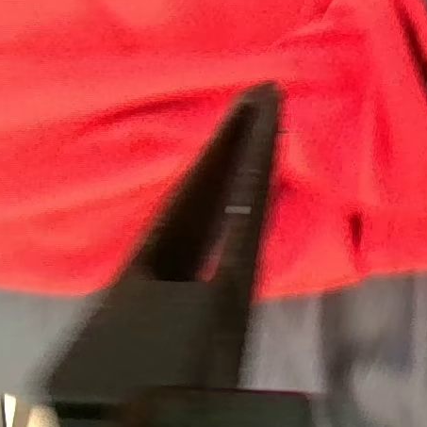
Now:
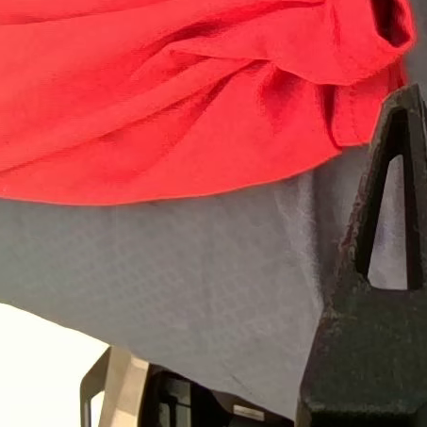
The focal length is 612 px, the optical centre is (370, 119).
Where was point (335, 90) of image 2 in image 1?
[363, 206]
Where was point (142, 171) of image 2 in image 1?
[90, 259]
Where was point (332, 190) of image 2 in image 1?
[344, 301]
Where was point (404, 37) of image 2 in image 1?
out of view
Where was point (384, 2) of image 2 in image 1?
out of view
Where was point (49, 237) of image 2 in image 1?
out of view
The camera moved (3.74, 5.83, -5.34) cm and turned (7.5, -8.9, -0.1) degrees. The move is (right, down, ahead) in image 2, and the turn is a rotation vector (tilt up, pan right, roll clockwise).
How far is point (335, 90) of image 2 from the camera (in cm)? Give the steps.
Same point in image 1: (363, 206)
Lens distortion: small
With the camera's turn undone = (363, 206) rotated by (-7.5, 8.9, 0.1) degrees = (460, 291)
Disparity in y = 291 - 90 = 201 px
Pixels from centre = 291 - 119 = 172 px
Depth = (focal length · move down - pixels from centre · move ahead) / disparity = (612 · 5.83 - 172 · (-5.34)) / 201 = (3567.96 - (-918.48)) / 201 = 4486.44 / 201 = 22.3 cm
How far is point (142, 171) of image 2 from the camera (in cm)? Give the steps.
Same point in image 1: (90, 259)
Lens distortion: small
With the camera's turn undone = (90, 259) rotated by (-7.5, 8.9, 0.1) degrees = (190, 335)
Disparity in y = 335 - 171 = 164 px
Pixels from centre = 335 - 119 = 216 px
Depth = (focal length · move down - pixels from centre · move ahead) / disparity = (612 · 5.83 - 216 · (-5.34)) / 164 = (3567.96 - (-1153.44)) / 164 = 4721.4 / 164 = 28.8 cm
